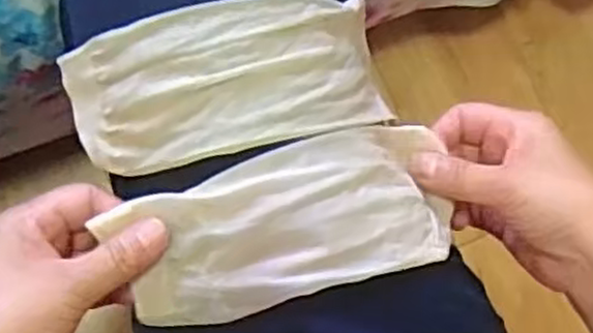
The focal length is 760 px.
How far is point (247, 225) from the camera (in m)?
0.352
